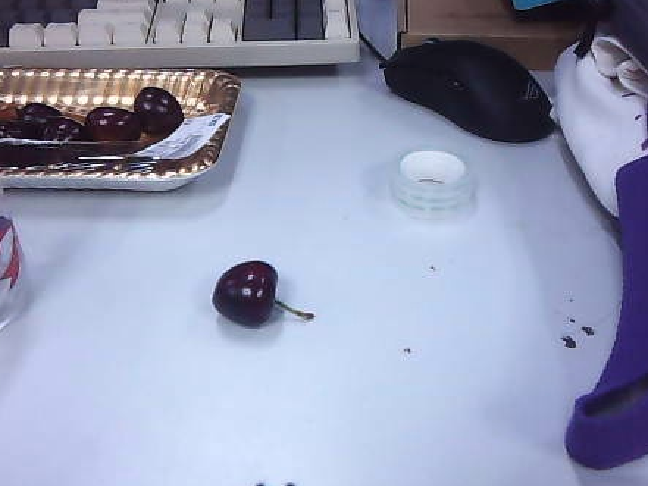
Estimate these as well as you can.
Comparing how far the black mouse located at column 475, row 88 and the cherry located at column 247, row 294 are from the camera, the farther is the black mouse.
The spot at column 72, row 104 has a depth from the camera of 44.2 centimetres.
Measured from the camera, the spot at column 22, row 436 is 25.0 centimetres away.
